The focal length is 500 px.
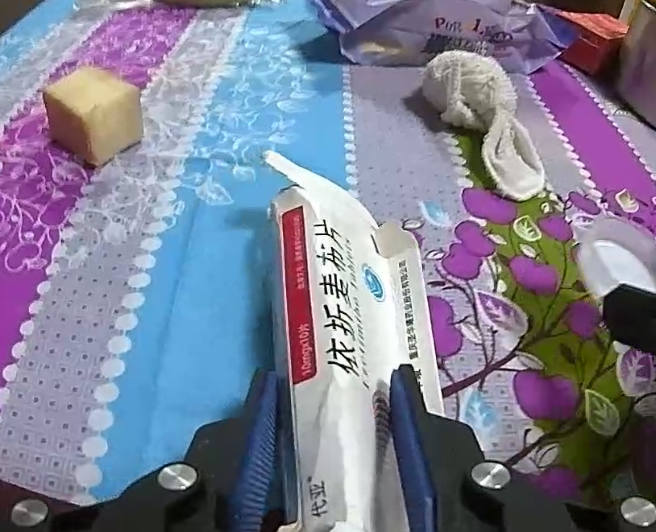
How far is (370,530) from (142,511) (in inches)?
1.88

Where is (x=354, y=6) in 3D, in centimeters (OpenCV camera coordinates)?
(1.7, -16.9, 28.9)

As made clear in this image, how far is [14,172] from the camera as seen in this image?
0.662ft

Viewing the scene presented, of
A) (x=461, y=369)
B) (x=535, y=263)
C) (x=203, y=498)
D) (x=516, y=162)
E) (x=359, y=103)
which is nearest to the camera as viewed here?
(x=203, y=498)

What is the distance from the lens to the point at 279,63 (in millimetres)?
293

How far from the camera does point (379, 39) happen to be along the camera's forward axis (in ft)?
0.957

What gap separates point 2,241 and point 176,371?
0.334ft

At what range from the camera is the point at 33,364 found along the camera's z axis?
0.139 metres

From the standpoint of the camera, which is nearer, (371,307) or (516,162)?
(371,307)

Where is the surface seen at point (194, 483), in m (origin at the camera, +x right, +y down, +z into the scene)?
(-0.023, 0.037, 0.076)

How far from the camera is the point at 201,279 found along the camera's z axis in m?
0.171

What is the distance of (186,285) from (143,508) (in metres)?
0.107

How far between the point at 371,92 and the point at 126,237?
0.170 metres

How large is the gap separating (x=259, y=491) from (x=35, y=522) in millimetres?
42

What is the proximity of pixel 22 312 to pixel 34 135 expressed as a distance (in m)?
0.120

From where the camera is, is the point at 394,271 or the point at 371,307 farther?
the point at 394,271

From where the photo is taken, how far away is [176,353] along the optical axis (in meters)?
0.150

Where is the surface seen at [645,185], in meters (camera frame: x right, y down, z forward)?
(0.197, -0.050, 0.258)

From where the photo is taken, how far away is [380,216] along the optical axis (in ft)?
0.668

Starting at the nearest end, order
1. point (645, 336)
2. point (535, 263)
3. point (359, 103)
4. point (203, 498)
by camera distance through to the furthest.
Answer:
point (203, 498)
point (645, 336)
point (535, 263)
point (359, 103)

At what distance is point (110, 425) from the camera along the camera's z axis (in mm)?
130

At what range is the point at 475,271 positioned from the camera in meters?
0.189

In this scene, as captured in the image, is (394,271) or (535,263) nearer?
(394,271)
